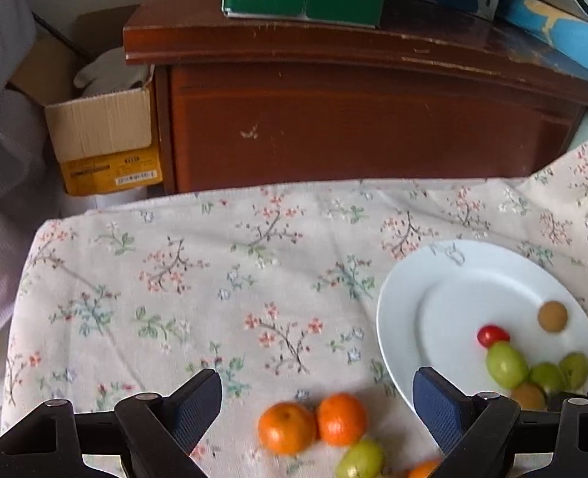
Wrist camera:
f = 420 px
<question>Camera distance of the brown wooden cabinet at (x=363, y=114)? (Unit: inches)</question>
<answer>13.6</answer>
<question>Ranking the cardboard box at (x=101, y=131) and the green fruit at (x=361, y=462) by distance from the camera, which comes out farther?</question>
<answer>cardboard box</answer>
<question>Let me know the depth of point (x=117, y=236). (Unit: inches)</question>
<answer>13.0</answer>
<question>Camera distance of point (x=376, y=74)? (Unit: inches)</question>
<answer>12.5</answer>
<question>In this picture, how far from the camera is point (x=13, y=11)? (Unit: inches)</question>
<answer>14.2</answer>
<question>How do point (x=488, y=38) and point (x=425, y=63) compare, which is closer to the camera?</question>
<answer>point (x=425, y=63)</answer>
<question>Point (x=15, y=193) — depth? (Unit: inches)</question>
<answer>16.1</answer>
